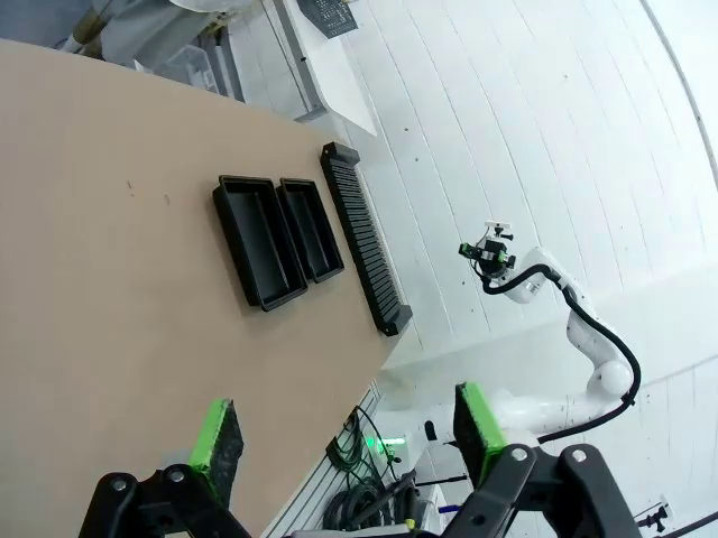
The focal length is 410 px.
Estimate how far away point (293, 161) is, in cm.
78.2
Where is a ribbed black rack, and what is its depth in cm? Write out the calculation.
Location: (340, 159)
Edge pixels: (333, 142), (398, 332)
Size in the image = sqrt((398 - 333)^2 + (332 - 142)^2) = 201 px
Physical size: about 46.8 cm
Distance = focal length * physical size / size in the image = 410 * 46.8 / 201 = 95.5 cm
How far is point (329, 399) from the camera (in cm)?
64.7
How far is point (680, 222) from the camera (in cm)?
163.4
